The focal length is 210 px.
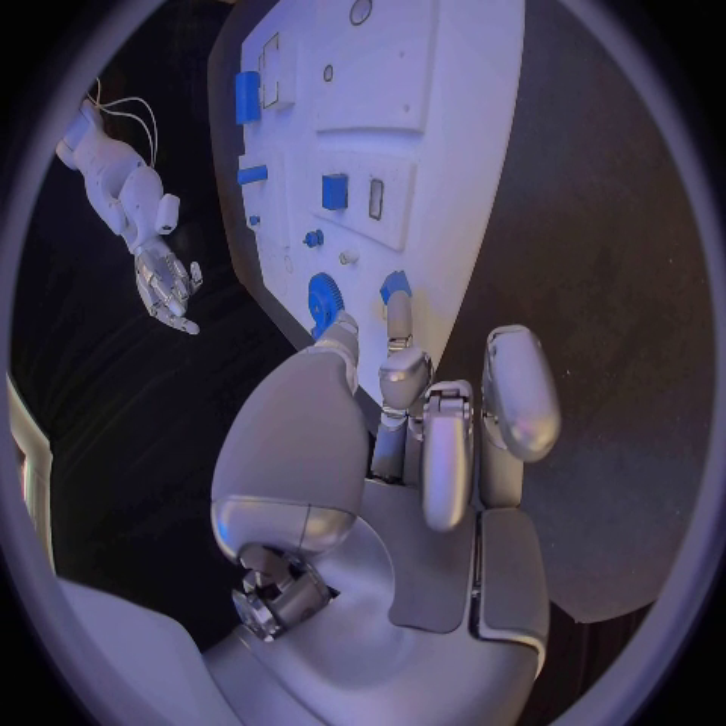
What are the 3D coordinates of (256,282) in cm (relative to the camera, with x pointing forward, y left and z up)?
(44.2, 26.6, 15.8)

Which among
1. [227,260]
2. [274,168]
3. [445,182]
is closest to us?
[445,182]

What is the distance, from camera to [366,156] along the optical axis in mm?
120

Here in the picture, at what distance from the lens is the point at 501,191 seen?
86 mm

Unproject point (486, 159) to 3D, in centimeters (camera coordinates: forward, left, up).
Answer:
(8.0, -6.8, 9.2)

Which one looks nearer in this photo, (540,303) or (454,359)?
(540,303)

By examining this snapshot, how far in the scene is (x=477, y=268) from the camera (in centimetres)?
11.8

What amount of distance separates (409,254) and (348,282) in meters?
0.078

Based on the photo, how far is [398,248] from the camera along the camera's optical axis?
0.463 ft

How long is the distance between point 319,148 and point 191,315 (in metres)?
1.089

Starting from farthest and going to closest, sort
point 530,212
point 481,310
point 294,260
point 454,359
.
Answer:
1. point 294,260
2. point 454,359
3. point 481,310
4. point 530,212

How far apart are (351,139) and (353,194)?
0.130 ft

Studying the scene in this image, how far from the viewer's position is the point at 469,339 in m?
0.144

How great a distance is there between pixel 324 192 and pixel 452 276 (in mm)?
112

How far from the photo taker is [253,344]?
0.898 metres

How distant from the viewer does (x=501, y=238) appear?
99 millimetres

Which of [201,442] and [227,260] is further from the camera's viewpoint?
[227,260]

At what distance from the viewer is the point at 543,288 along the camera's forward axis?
9.1cm

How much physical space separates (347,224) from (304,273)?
0.116 metres

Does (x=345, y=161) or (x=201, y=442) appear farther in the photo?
(x=201, y=442)

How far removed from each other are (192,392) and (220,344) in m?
0.231

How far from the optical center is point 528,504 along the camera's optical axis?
0.148m

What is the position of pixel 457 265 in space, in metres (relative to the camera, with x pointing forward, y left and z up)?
(0.123, -0.062, 0.053)
